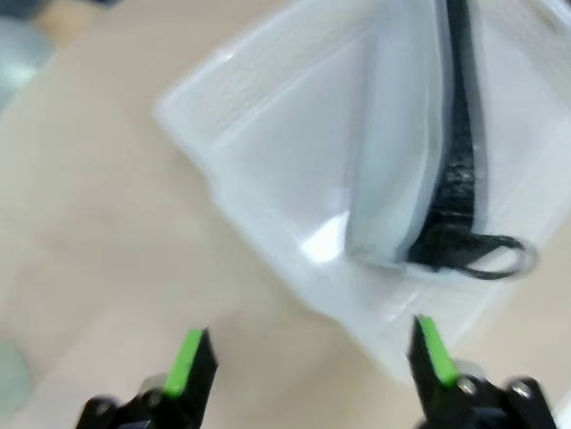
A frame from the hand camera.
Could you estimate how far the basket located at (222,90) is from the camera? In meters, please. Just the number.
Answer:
0.282
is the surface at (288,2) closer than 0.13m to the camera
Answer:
No.
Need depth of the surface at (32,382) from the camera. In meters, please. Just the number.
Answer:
0.243
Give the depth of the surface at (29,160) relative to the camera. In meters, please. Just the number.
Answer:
0.279
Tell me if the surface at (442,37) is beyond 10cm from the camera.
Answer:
Yes.
